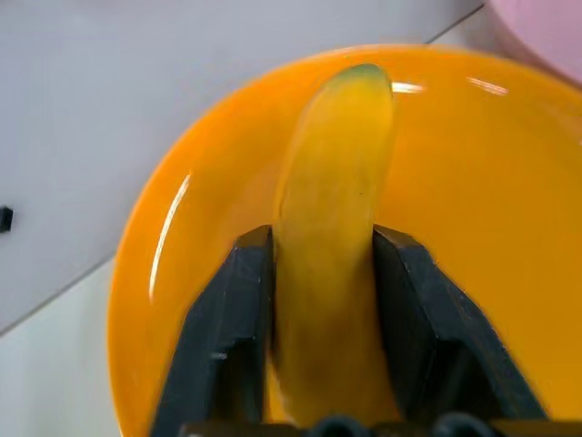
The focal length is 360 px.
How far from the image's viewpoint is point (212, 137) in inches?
6.26

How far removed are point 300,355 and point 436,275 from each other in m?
0.034

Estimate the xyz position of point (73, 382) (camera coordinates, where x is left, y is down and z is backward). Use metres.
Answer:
(0.089, 0.067, -0.146)

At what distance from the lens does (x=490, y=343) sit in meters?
0.061

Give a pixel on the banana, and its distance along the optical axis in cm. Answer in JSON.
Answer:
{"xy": [336, 237], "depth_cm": 8.5}

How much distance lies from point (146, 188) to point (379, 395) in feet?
0.395

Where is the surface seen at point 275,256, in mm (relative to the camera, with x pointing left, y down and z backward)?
(4, 9, -88)

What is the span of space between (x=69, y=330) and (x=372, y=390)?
141 mm

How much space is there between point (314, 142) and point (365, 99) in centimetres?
1.8

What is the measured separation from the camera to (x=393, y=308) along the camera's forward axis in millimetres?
75

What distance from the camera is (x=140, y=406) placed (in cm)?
12.3

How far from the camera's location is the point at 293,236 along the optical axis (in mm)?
87

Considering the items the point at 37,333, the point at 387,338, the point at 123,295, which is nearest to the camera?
the point at 387,338

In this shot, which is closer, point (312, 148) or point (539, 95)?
point (312, 148)

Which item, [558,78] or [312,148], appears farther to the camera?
[558,78]

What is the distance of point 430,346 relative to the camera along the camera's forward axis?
6.2cm

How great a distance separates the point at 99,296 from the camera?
0.532 feet

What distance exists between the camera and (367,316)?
8.3 centimetres
